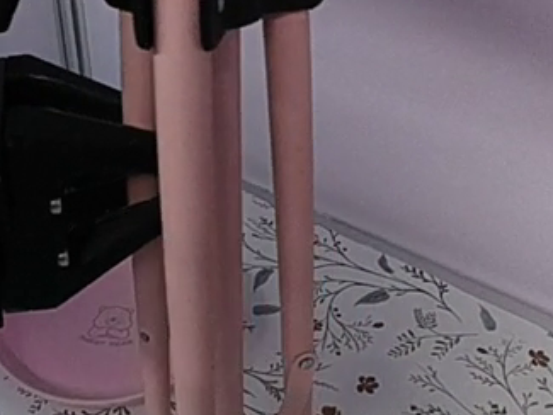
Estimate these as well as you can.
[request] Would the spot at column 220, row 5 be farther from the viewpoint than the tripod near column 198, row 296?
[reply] no
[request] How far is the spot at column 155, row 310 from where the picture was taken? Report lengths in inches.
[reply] roughly 9.0 in
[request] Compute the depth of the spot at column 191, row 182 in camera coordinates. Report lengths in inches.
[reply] roughly 5.3 in
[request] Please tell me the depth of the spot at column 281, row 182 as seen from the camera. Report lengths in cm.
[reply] roughly 18.6 cm
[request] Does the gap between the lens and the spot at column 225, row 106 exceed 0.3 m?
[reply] no
